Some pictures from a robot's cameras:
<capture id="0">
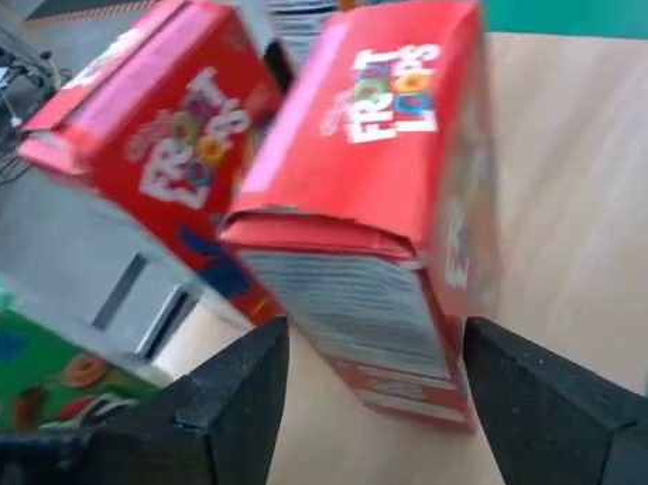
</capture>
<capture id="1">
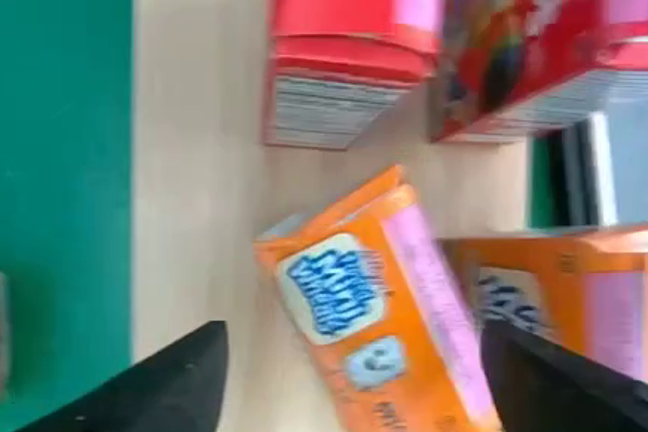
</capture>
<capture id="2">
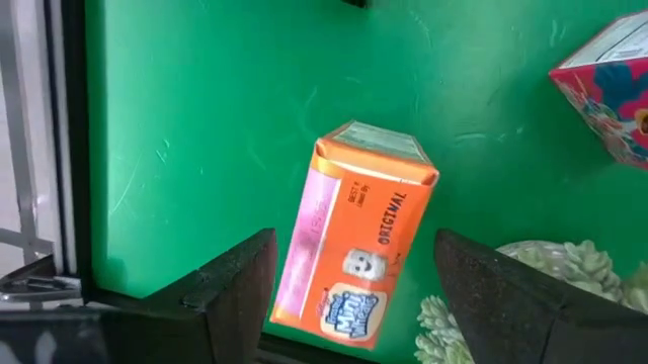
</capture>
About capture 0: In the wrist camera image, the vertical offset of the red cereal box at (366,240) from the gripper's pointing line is three centimetres up.
